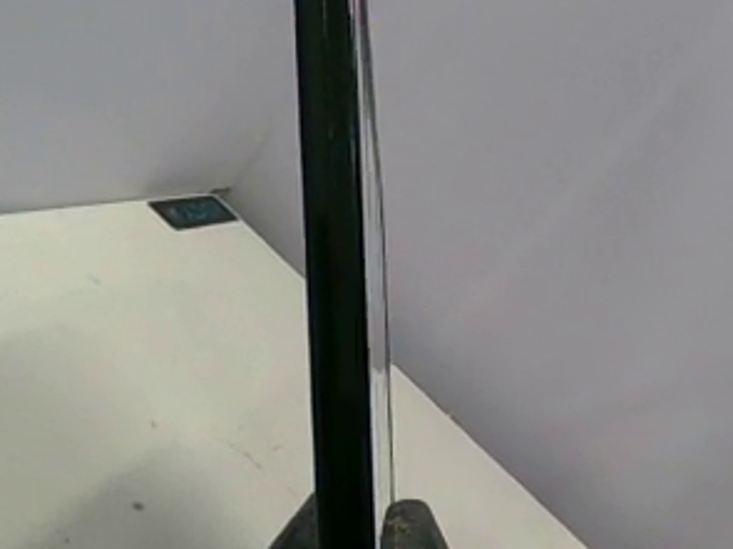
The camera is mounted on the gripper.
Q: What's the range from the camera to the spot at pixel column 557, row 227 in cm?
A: 85.9 centimetres
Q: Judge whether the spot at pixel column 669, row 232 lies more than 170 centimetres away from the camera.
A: No
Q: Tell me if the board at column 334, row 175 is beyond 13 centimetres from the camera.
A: No
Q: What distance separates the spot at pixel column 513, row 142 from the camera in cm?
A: 86.4 centimetres
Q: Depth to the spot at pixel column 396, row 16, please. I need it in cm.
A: 88.6 centimetres
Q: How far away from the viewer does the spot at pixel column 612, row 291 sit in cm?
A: 84.8 centimetres
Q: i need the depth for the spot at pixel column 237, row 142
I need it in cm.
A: 90.0 centimetres
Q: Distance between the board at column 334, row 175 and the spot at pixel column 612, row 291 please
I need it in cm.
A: 78.1 centimetres
